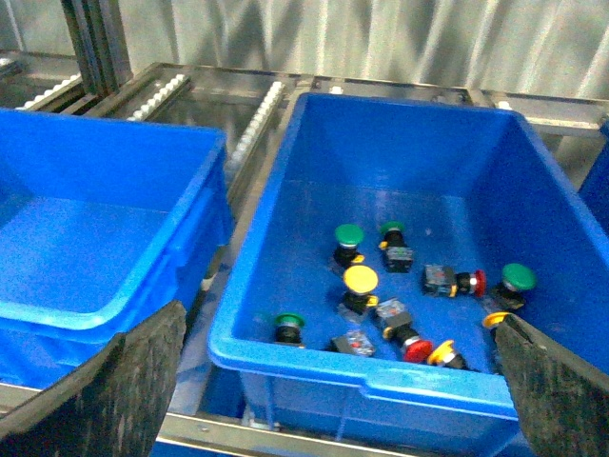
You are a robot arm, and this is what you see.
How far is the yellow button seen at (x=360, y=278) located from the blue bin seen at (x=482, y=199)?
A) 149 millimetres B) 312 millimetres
B
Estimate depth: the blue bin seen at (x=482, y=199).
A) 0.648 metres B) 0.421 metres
A
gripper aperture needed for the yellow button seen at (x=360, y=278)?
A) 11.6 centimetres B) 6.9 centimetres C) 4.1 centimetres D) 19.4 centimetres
C
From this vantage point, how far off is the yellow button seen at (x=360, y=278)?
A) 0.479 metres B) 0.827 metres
A
